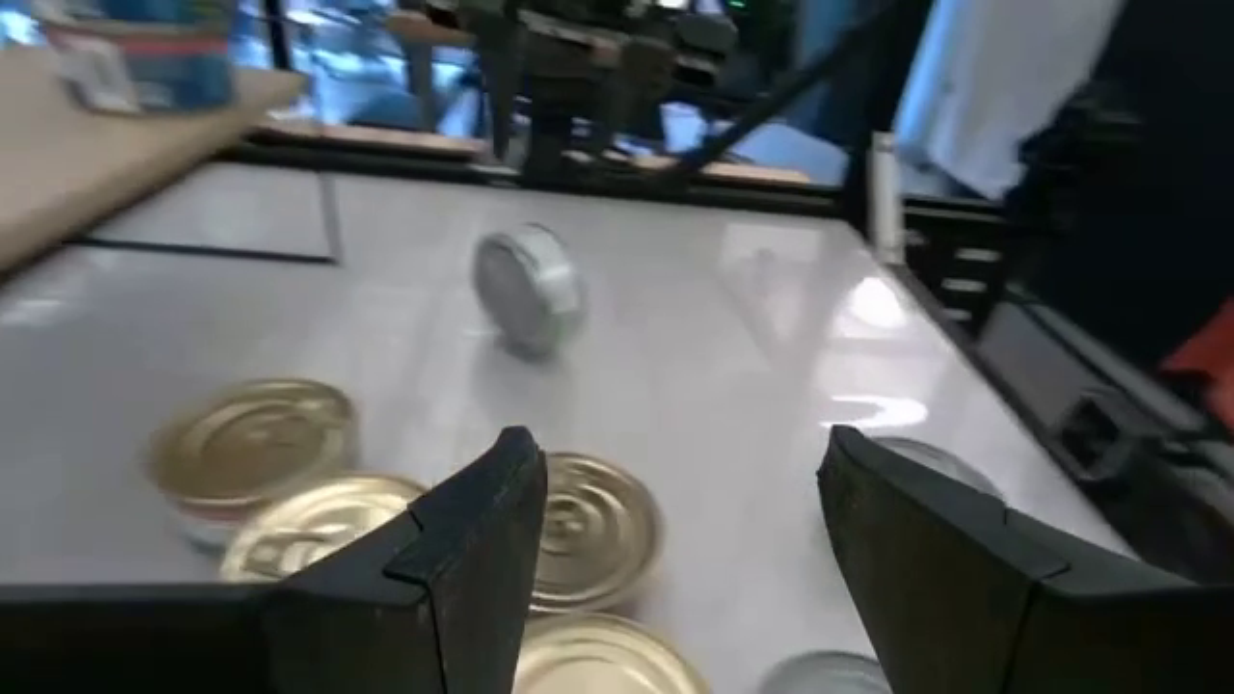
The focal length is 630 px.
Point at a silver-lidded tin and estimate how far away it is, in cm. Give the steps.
Location: (525, 276)
Edge pixels: (501, 233), (558, 346)
Size in the image = sqrt((558 - 501)**2 + (346 - 233)**2) = 127 px
Actual size ~ 8.2 cm
Distance from the camera = focal length * actual size / size in the image = 630 * 8.2 / 127 = 40.7 cm
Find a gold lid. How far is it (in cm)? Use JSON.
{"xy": [340, 509], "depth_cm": 25.7}
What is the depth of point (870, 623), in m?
0.088
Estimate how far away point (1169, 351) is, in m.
2.034
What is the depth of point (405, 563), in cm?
6.2
